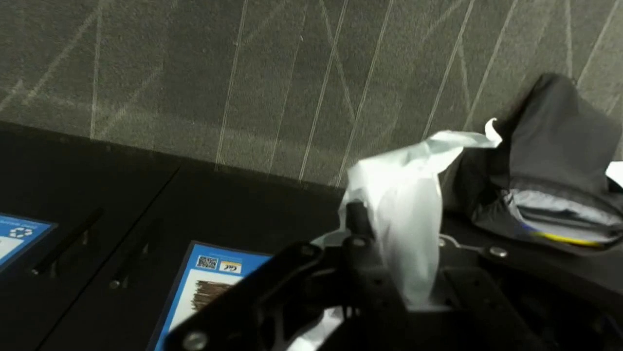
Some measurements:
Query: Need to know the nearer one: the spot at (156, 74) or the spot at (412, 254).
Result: the spot at (412, 254)
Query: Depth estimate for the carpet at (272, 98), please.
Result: approximately 35.8 inches
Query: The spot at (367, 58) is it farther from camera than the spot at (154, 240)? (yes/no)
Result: yes
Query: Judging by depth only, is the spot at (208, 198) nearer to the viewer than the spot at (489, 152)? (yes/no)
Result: yes
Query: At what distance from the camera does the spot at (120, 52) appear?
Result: approximately 33.2 inches
